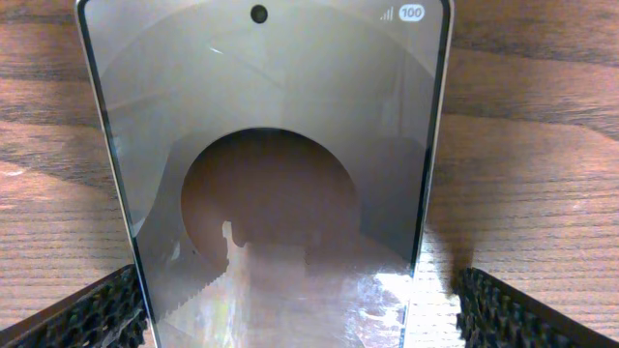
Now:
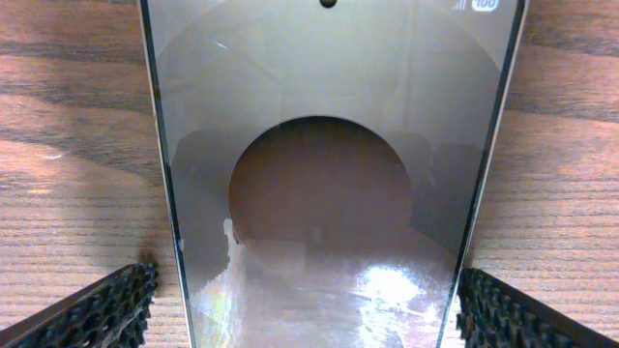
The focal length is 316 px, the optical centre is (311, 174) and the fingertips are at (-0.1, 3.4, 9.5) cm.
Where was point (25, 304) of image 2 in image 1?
out of view
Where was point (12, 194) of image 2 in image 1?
out of view
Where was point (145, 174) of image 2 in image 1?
[105, 187]
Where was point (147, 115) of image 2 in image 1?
[99, 131]
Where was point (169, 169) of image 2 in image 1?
[122, 183]
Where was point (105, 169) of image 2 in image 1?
[66, 183]
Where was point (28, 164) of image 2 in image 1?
out of view
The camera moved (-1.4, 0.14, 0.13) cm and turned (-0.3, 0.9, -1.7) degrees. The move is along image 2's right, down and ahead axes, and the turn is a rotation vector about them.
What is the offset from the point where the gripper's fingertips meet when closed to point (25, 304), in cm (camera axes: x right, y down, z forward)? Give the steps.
In image 1: out of view, so can't triangulate
Estimated depth ≈ 10.2 cm
Right of the camera ≈ -9.4 cm
Down from the camera ≈ 4.3 cm
Offset = (right, down, depth) - fingertips = (-9.4, 4.3, 10.2) - (-0.1, 3.4, 9.5) = (-9.3, 0.9, 0.7) cm
Between the fingers? no
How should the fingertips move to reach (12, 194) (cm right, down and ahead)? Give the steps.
In image 1: out of view, so can't triangulate
Estimated depth ≈ 8.8 cm
Right of the camera = (x - centre x) · depth / focal length = (12 - 311) · 8.8 / 316 = -8.3 cm
Down from the camera = (y - centre y) · depth / focal length = (194 - 174) · 8.8 / 316 = 0.6 cm
Offset = (right, down, depth) - fingertips = (-8.3, 0.6, 8.8) - (-0.1, 3.4, 9.5) = (-8.2, -2.8, -0.7) cm
Between the fingers? no
